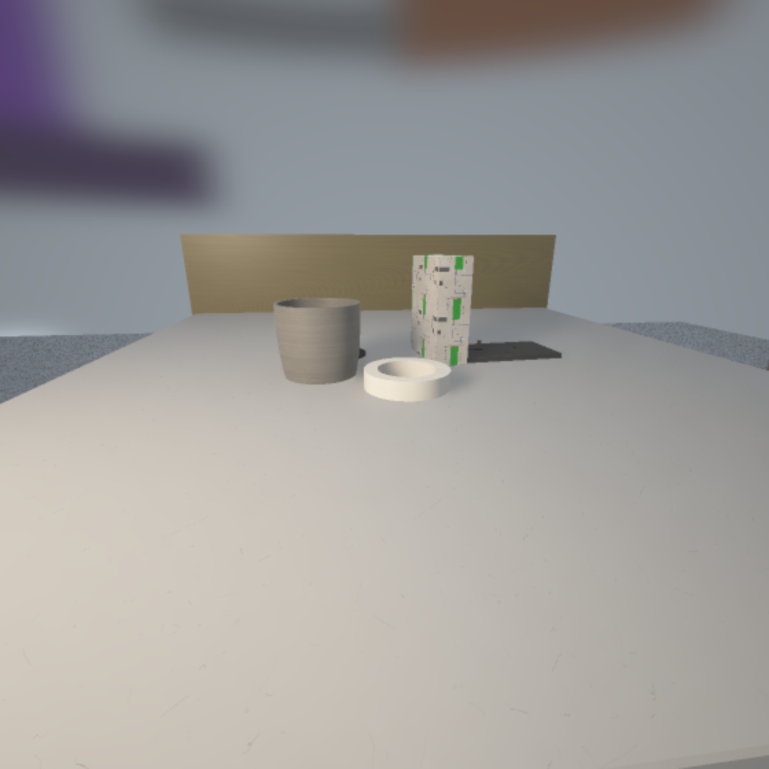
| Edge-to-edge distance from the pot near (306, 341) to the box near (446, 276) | 112 millimeters |
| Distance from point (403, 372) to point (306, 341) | 137 millimeters |
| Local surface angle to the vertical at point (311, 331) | 1° |
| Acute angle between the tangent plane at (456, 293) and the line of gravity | 0° |
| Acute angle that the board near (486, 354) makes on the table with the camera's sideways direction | 11° |
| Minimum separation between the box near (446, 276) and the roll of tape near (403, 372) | 47 millimeters |
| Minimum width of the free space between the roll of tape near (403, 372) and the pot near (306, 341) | 23 millimeters |
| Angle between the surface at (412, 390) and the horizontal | 90° |
